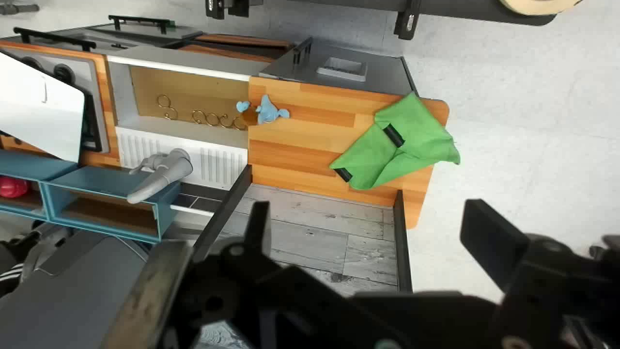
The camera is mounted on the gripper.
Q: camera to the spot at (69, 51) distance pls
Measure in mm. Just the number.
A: 756
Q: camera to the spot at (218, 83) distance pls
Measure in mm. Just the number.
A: 839
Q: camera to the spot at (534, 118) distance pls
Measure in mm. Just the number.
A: 1187
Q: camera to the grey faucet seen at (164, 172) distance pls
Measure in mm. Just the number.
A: 782
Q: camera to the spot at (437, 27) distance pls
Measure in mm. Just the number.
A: 1128
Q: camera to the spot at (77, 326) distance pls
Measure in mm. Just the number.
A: 780
